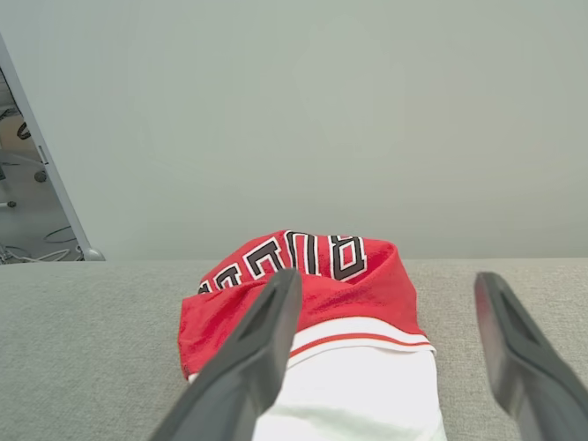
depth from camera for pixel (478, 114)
Looks like 54.4 cm.
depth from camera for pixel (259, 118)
Looks like 67.5 cm.
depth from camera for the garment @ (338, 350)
Looks like 24.7 cm.
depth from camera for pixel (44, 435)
Looks like 30.3 cm.
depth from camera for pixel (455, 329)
Looks like 31.9 cm.
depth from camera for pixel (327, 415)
Looks like 22.4 cm.
